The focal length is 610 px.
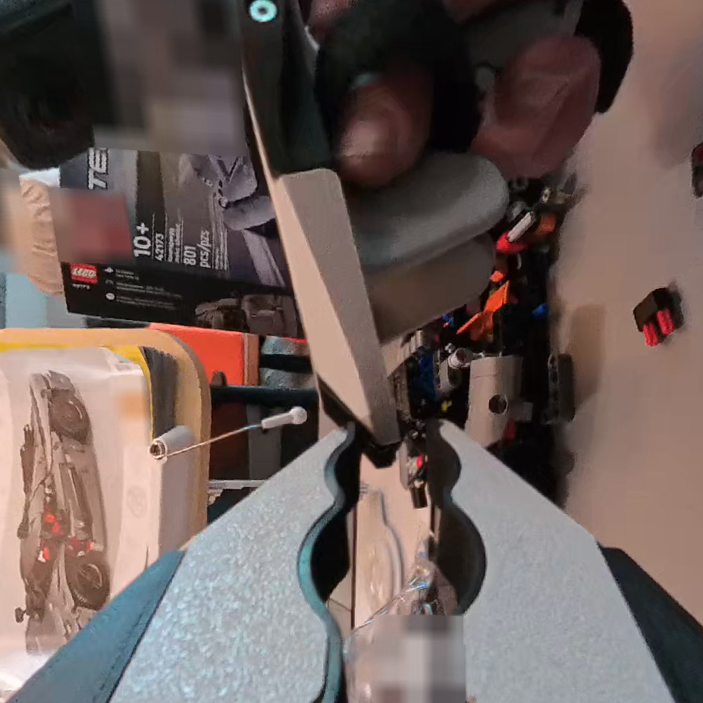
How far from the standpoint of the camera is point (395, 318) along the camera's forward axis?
7.26 inches

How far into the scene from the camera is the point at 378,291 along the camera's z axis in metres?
0.185

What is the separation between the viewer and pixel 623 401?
9.43 inches

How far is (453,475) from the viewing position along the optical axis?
0.361 ft

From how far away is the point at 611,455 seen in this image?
0.241 m

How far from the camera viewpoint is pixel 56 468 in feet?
1.402

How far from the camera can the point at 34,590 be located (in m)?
0.413

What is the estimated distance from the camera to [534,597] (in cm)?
7.8

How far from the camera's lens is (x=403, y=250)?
159 mm
